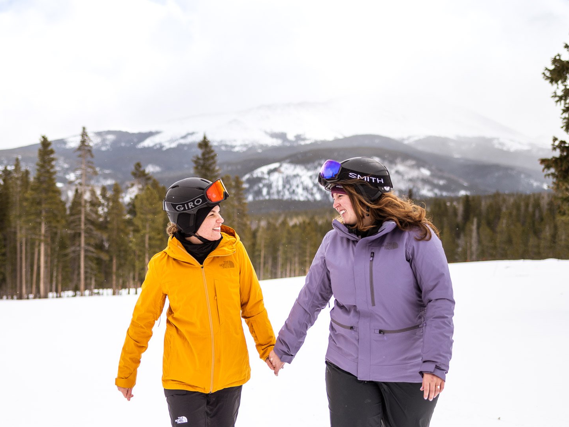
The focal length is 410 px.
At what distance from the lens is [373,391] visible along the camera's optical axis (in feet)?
8.20

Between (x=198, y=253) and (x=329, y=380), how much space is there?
1.24 m

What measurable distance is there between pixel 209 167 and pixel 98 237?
45.7ft

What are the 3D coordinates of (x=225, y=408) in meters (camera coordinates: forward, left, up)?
(2.78, 0.40, -1.30)

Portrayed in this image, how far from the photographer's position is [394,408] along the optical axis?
2.44 metres

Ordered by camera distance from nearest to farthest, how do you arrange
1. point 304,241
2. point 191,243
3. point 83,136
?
1. point 191,243
2. point 83,136
3. point 304,241

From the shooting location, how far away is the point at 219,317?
2807 millimetres

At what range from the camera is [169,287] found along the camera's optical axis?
2800mm

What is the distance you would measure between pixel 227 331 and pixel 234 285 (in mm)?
311

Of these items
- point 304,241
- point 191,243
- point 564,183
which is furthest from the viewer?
point 304,241

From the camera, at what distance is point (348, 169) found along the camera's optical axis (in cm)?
278

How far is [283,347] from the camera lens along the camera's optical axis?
3.02m

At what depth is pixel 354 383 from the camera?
253cm

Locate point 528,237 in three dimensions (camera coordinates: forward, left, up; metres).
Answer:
(69.39, -41.43, -3.99)

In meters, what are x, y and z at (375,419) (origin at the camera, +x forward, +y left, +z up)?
(2.48, -0.55, -1.24)

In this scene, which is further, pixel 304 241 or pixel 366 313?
pixel 304 241

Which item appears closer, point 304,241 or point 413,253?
point 413,253

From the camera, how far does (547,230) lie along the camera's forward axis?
65.4 m

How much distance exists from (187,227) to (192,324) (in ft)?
2.15

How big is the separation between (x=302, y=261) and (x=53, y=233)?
36951mm

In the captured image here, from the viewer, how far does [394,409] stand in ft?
8.02

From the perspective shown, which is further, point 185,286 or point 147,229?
point 147,229

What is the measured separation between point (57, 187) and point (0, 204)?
47.5 ft
